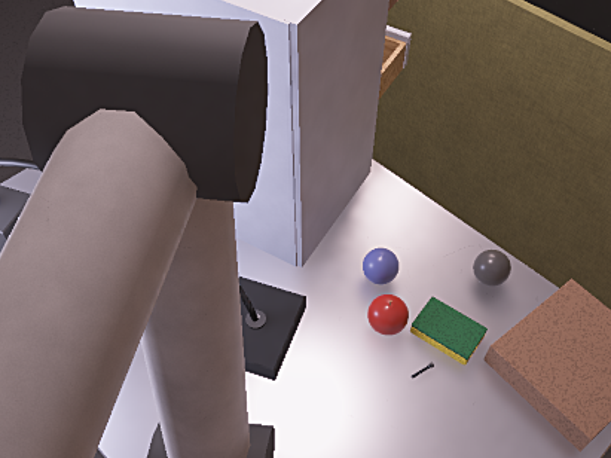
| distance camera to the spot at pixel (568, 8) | 77.9 inches |
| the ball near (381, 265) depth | 38.4 inches |
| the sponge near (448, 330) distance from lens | 36.9 inches |
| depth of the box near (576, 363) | 34.7 inches |
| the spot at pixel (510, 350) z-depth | 35.3 inches |
